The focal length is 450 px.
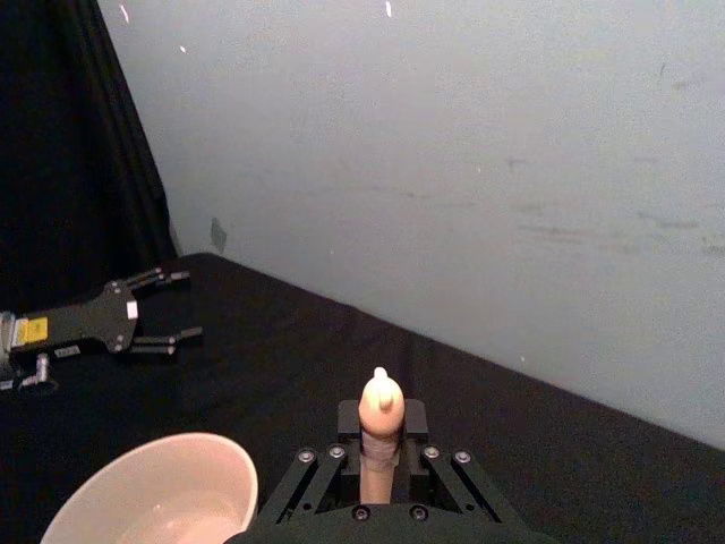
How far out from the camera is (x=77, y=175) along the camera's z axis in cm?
90.3

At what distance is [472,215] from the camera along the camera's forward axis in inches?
17.52

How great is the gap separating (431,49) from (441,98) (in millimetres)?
44

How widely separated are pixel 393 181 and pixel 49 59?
76.7cm

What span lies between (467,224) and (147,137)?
761 millimetres

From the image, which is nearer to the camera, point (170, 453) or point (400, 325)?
point (170, 453)

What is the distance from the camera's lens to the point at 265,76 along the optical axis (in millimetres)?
588

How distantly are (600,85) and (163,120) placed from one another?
77.2cm

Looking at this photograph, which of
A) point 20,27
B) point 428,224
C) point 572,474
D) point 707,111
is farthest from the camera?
point 20,27

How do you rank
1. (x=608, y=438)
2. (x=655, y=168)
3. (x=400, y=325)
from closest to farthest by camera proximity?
(x=655, y=168), (x=608, y=438), (x=400, y=325)

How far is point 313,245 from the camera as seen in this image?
25.86 inches

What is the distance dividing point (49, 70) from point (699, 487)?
111.9 cm

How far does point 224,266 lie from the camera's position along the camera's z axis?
0.835m

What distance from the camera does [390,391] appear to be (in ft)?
0.478

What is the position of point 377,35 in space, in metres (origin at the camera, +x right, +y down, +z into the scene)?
(0.018, -0.236, 0.442)

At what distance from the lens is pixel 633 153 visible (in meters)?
0.326

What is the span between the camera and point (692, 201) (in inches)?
12.28

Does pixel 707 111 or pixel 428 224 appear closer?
pixel 707 111

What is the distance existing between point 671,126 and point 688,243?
0.280ft

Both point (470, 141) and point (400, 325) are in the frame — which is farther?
point (400, 325)

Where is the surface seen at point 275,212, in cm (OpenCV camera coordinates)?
(-13.0, -9.3, 69.3)

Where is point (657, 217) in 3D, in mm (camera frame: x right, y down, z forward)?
(223, -41, 331)

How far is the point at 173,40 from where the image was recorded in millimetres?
709
